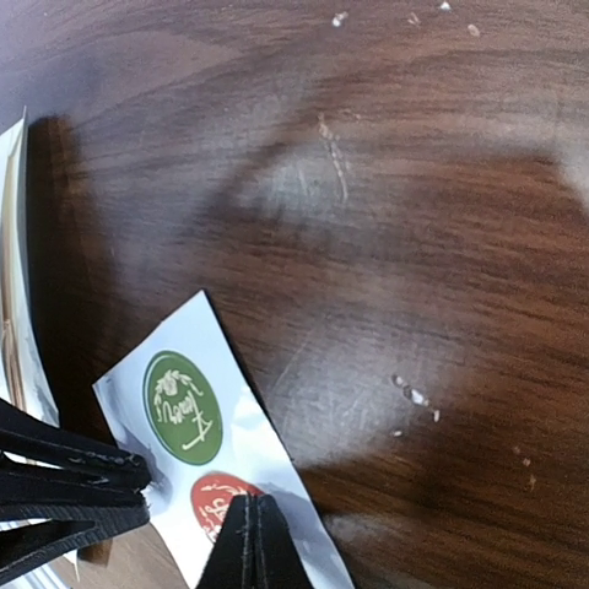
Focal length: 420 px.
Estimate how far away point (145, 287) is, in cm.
11.3
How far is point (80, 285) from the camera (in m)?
0.135
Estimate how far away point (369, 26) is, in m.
0.068
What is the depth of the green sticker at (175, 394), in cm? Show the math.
True size ≈ 3.2 cm
Endpoints: (158, 353), (205, 462)
Size in the image = √((205 − 158)² + (462 − 353)²) = 119 px
Distance from the camera = focal length × true size ÷ size in the image = 420 × 3.2 ÷ 119 = 11.3 cm
